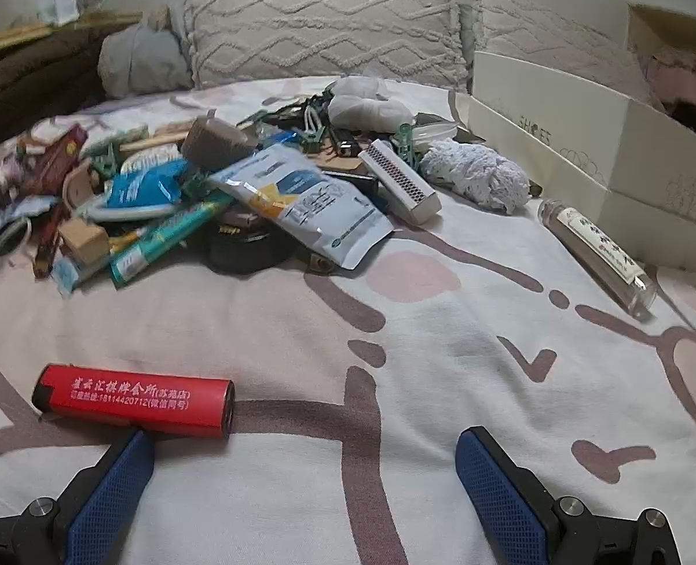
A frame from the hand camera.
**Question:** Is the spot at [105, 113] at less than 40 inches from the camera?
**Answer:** yes

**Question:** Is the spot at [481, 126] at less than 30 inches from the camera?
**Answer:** yes

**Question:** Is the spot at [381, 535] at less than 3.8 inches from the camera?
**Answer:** yes

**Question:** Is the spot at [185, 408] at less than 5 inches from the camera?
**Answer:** yes

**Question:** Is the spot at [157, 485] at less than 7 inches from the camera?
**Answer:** yes

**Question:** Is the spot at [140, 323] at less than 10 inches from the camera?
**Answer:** yes

